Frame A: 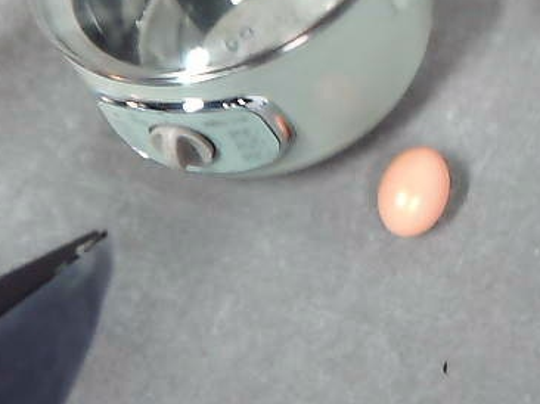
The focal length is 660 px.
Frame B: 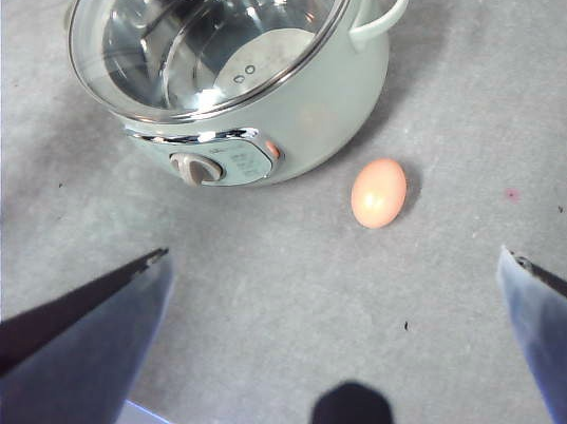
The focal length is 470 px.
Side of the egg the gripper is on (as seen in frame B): left
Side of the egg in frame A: right.
